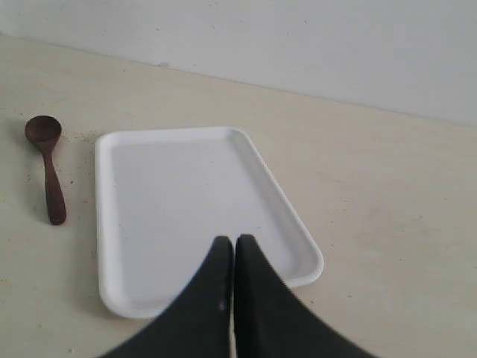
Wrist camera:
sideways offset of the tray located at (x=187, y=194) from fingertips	5.2 cm to the left
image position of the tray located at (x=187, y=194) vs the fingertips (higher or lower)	higher
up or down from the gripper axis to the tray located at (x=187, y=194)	down
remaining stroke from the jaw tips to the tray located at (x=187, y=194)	27.0 cm
